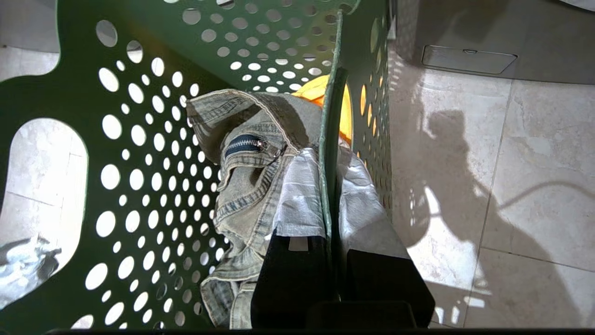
Operator: which one is more distant the spot at (447, 47) or the spot at (489, 213)
a) the spot at (447, 47)
b) the spot at (489, 213)
Robot: b)
Operator: what is distance of the spot at (490, 212) to the camera
a) 7.162 meters
b) 0.706 meters
c) 3.308 meters
d) 1.528 meters
Robot: b)
Operator: Compute the depth of the spot at (177, 135) in camera coordinates.
a) 0.271 meters
b) 0.449 meters
Robot: a)
Operator: depth from camera for the spot at (10, 217)
a) 0.628 meters
b) 1.168 meters
c) 2.173 meters
d) 4.041 meters
Robot: b)
Operator: From the camera, how far is the spot at (526, 116)?
a) 0.350 meters
b) 0.684 meters
Robot: b)
Operator: Find out if the spot at (21, 219) is farther than 2 meters from the camera
a) Yes
b) No
Robot: b)
Operator: Measure the straight-line distance from the spot at (489, 213) to the spot at (21, 219).
a) 2.646 meters
b) 1.611 meters
Robot: b)
